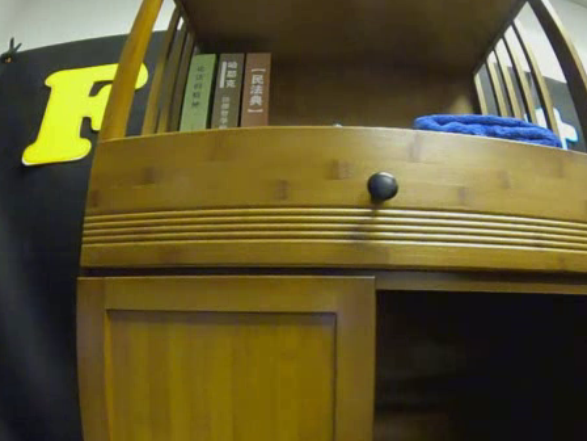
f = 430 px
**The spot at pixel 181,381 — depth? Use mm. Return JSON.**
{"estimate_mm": 343}

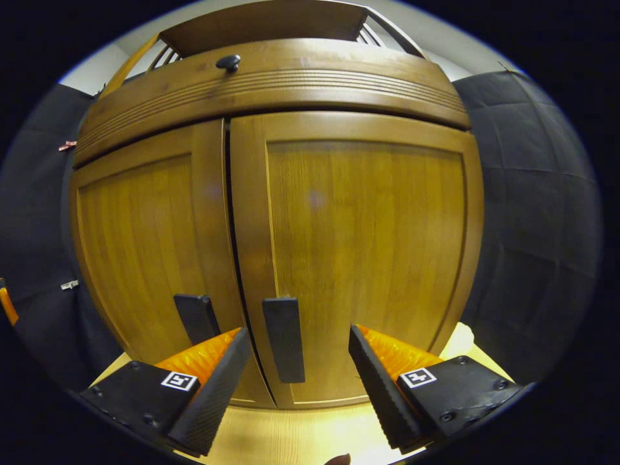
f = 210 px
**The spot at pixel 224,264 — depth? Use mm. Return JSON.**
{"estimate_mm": 190}

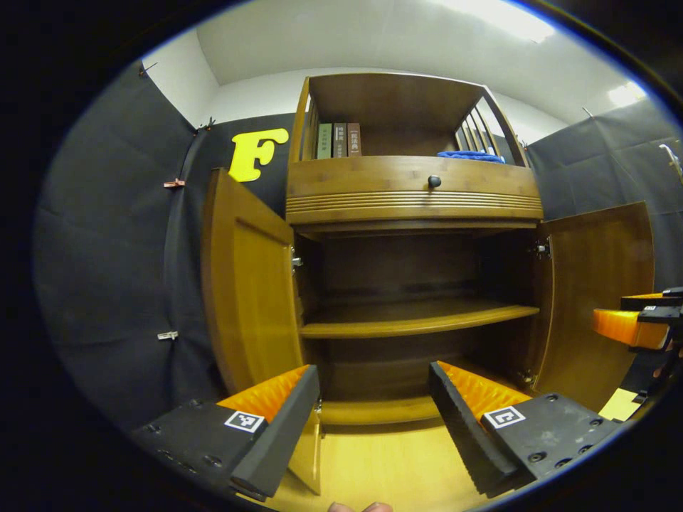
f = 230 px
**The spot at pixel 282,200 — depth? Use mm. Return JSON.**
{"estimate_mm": 470}

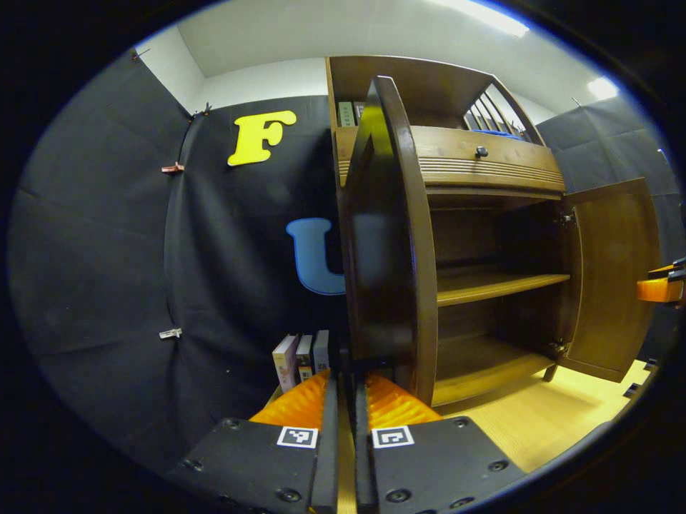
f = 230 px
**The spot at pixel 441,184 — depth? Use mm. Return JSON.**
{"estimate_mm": 194}

